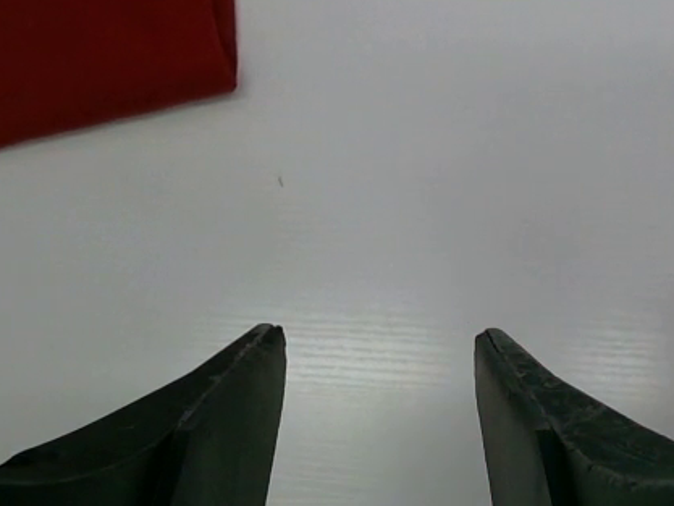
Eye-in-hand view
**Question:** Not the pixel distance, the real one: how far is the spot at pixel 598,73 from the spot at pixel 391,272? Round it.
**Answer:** Around 17 cm.

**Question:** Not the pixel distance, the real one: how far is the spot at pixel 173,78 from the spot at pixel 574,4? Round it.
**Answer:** Around 24 cm.

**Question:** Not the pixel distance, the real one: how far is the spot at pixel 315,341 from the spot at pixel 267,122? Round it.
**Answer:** Around 13 cm.

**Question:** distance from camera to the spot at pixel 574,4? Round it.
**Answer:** Around 36 cm.

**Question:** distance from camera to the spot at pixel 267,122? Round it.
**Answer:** Around 38 cm.

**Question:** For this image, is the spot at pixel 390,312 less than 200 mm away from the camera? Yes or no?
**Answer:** No.

